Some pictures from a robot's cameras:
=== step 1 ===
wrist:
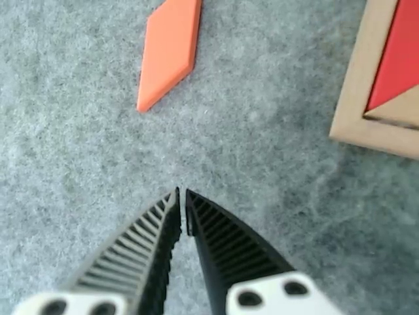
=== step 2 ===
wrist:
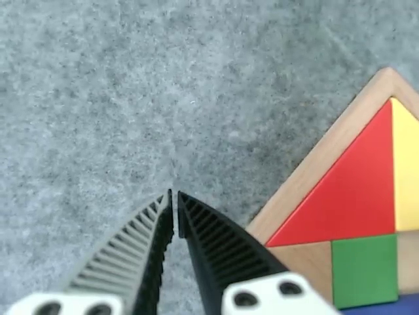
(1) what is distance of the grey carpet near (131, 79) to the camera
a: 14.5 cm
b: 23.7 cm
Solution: a
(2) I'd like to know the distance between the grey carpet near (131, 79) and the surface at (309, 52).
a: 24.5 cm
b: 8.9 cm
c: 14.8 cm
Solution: b
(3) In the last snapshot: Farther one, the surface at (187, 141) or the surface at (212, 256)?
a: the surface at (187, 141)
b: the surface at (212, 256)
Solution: a
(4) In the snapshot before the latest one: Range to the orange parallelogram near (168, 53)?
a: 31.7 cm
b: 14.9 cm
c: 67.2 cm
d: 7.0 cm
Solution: b
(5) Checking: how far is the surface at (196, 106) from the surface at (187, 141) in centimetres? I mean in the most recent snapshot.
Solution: 1.8 cm
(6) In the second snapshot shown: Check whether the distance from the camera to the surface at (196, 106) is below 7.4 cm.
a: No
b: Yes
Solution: a
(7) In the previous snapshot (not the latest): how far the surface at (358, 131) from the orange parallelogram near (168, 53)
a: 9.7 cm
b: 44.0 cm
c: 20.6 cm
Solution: a
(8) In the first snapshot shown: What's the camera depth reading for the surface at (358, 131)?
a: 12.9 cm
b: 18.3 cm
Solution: a
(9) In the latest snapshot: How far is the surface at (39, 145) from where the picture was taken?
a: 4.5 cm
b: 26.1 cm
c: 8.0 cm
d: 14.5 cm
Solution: d
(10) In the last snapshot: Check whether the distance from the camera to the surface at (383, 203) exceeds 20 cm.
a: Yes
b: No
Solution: b
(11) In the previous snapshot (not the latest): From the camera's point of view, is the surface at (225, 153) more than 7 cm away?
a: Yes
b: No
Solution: a
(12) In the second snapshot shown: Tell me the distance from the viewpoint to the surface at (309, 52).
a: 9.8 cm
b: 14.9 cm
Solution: b
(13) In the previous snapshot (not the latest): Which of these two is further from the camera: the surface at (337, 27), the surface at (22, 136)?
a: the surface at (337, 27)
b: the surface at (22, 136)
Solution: b
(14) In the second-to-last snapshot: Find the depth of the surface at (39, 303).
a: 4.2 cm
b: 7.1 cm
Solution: b
